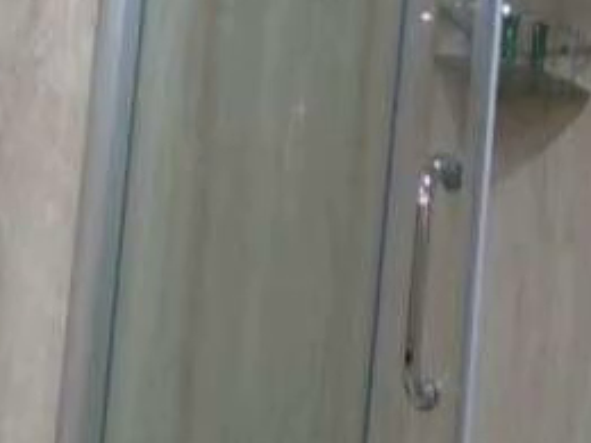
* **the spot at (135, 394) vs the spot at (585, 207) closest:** the spot at (135, 394)
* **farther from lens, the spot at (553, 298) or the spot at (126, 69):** the spot at (553, 298)
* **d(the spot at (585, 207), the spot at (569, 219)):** 0.04 meters
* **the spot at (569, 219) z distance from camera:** 1.37 meters
